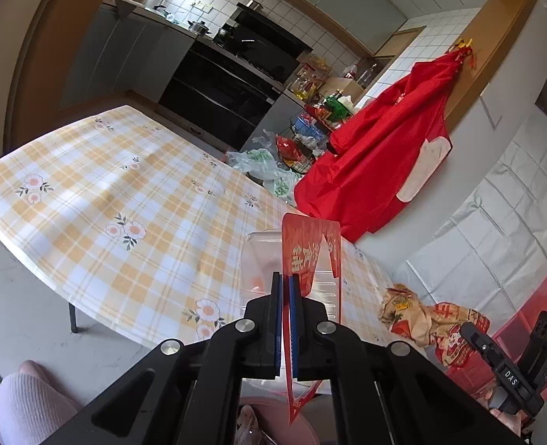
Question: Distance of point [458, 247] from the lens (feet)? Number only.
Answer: 3

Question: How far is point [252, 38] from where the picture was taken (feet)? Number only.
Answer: 6

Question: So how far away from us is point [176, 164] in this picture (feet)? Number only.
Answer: 2

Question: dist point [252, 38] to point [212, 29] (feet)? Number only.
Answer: 2

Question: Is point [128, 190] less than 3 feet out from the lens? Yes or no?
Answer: yes

